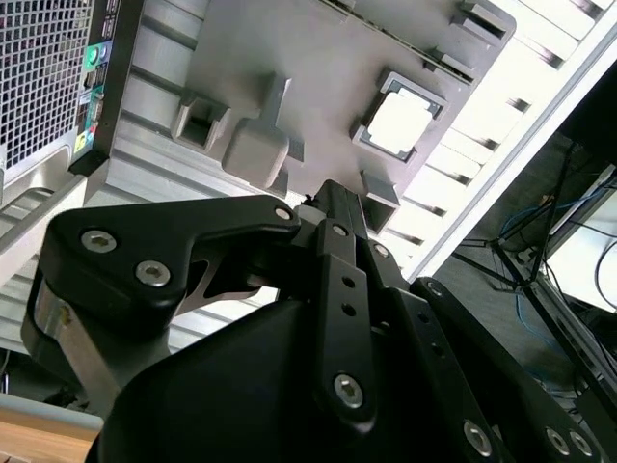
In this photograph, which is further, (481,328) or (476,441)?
(481,328)

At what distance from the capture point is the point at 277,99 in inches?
9.89

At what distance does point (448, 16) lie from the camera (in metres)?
0.285

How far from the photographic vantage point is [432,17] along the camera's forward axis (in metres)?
0.286

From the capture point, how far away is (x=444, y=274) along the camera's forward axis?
1.514 metres

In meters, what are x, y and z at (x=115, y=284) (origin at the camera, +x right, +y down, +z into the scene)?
(-0.034, 0.010, 0.068)

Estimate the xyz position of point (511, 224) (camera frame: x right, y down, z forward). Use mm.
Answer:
(730, -19, 1358)

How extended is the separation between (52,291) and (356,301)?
0.063 metres

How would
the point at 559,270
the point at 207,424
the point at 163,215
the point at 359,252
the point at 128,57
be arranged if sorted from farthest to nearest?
the point at 559,270, the point at 128,57, the point at 359,252, the point at 163,215, the point at 207,424

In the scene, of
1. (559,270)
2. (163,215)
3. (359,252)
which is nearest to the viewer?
(163,215)

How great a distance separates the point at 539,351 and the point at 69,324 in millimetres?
2102

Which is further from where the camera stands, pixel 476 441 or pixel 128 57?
pixel 128 57

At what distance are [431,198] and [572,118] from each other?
105.9 centimetres

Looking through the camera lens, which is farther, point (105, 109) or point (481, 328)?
point (105, 109)

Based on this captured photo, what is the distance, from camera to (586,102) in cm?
110.9

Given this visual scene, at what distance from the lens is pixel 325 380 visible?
6.3 cm

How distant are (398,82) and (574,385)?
219.9 centimetres

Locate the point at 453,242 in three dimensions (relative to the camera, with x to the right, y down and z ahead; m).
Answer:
(0.156, 0.014, 0.407)

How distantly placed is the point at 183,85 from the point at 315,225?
24.8cm

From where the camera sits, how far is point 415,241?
1.344 feet

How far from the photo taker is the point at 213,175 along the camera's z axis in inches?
14.31

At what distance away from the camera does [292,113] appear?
0.325 metres

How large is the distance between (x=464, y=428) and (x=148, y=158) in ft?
1.152
